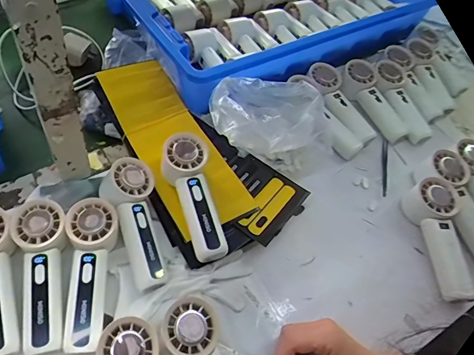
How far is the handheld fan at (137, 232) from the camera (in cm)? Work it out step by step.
Opposite edges: (122, 157), (140, 291)
True span ≈ 16.3 cm
Span in pixels = √((140 − 122)² + (291 − 157)²) = 135 px
Focal length ≈ 390 px
Distance from the camera = focal length × true span / span in pixels = 390 × 16.3 / 135 = 47.1 cm
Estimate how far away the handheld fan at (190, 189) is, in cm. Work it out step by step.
Opposite edges: (178, 132), (206, 262)
True span ≈ 16.1 cm
Span in pixels = √((206 − 178)² + (262 − 132)²) = 133 px
Distance from the camera = focal length × true span / span in pixels = 390 × 16.1 / 133 = 47.2 cm
